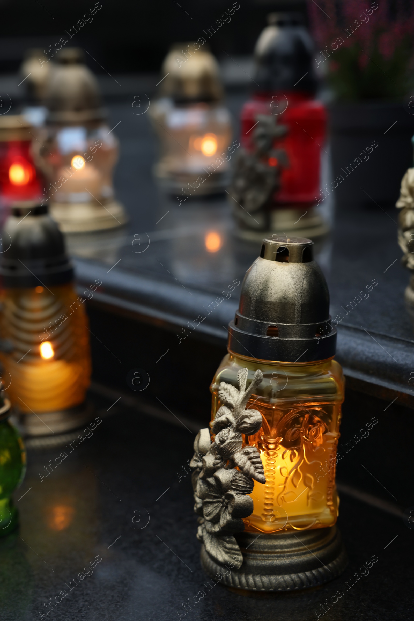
**Guess how far the blurred background lantern at (280, 138) is from the lens. Report lengths in mm. Just the number.**
1174

**Estimate, in the real 3D scene, the distance from the metal leaf ornament at (227, 470) to the blurred background lantern at (280, 138). Report lengths in mm. Just the number.**
510

**Give an estimate of the distance between the amber glass grave lantern at (274, 431) and the lantern glass body at (292, 441). Report lengths in mm. Just the number.**
17

**How far from the camera would you say the dark metal lid at (284, 306) is? Report lengths in mm. Just the number.**
742

**depth from camera for the metal leaf ornament at (227, 470)
Report lengths in mm. Just the number.**
756

